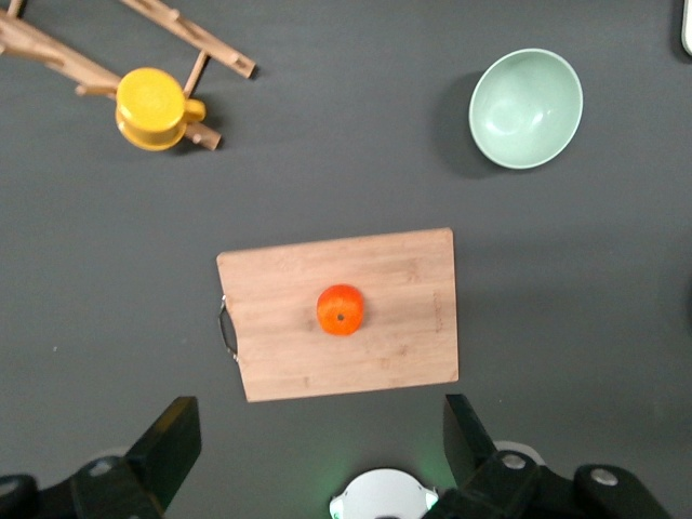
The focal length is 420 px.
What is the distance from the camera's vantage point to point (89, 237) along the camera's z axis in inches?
23.21

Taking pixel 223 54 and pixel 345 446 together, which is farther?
pixel 345 446

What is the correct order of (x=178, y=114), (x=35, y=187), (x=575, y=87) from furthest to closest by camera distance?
(x=35, y=187)
(x=575, y=87)
(x=178, y=114)

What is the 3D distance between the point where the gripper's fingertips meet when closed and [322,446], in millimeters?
578

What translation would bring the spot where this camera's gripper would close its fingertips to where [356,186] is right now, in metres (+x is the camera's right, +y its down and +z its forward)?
(0.020, -0.168, 0.409)

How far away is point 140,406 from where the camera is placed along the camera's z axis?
66.6 centimetres

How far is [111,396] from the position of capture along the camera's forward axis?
662 mm

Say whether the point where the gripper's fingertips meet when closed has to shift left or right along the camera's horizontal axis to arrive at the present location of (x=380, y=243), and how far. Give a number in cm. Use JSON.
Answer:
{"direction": "right", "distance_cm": 5.3}

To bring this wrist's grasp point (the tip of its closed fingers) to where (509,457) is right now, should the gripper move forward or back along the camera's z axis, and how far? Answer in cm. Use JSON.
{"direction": "back", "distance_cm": 5.9}

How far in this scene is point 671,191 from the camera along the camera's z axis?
1.890ft

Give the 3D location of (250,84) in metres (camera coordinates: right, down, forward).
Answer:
(-0.127, -0.230, 0.536)

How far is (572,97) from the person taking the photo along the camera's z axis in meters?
0.500

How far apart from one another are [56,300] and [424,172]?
56.6 cm

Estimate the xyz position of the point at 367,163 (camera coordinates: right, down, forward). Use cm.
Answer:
(2.4, -13.5, 56.5)

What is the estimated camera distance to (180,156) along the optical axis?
0.560m

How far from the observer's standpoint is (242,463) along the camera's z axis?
0.698m

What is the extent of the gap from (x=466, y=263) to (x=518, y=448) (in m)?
0.340

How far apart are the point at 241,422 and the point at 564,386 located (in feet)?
1.709

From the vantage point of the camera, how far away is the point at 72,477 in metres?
0.102

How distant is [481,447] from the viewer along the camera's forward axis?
115 millimetres

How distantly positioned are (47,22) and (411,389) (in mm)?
699

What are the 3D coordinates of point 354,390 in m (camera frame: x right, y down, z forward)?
(0.008, 0.196, 0.648)

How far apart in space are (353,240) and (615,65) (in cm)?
40.6

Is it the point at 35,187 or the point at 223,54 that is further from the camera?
the point at 35,187

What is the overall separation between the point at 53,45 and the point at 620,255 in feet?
2.593

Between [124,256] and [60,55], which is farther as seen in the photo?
[124,256]

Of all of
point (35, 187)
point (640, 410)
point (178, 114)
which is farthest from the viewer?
point (640, 410)
